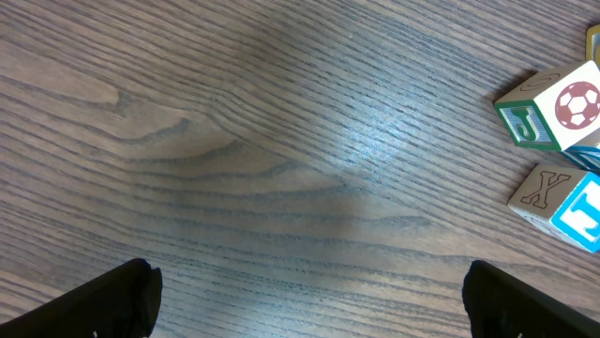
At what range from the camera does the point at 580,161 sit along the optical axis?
164 millimetres

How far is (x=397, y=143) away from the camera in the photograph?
0.171m

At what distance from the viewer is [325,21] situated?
0.529ft

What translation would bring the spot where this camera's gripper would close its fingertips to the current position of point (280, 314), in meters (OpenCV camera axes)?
(-0.011, 0.054, 0.087)

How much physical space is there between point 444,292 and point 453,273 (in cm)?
1.3

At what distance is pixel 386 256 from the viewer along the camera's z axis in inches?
7.05

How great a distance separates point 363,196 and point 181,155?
10.5 centimetres

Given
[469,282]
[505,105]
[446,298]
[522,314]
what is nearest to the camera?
[522,314]

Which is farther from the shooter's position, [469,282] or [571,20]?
[571,20]

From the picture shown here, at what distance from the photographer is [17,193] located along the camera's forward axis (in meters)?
0.170

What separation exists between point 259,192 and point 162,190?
2.15 inches

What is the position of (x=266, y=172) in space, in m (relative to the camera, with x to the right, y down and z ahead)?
(-0.019, 0.001, 0.171)

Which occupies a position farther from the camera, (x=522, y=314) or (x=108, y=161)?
(x=108, y=161)

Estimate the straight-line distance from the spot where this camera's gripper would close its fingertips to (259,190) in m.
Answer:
0.083

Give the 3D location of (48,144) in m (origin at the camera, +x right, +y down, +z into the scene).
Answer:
(-0.140, -0.014, 0.167)

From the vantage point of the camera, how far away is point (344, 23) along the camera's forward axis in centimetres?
16.2

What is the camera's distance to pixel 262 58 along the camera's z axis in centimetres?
16.3

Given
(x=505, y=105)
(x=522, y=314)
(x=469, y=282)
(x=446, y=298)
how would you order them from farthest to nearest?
(x=446, y=298)
(x=505, y=105)
(x=469, y=282)
(x=522, y=314)

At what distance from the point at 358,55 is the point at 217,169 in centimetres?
9.9

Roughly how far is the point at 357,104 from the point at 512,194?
4.13 inches

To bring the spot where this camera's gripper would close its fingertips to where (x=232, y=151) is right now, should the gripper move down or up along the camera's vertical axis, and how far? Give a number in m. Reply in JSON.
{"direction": "up", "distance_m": 0.044}

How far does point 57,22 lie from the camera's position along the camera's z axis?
0.159 m

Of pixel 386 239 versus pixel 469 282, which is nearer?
pixel 469 282

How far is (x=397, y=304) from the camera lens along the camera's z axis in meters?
0.183

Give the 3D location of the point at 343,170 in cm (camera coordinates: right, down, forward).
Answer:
(2.4, 0.0, 17.2)

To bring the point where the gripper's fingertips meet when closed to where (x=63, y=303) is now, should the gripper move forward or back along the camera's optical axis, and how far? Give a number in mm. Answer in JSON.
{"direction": "back", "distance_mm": 31}

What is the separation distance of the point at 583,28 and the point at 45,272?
0.332 m
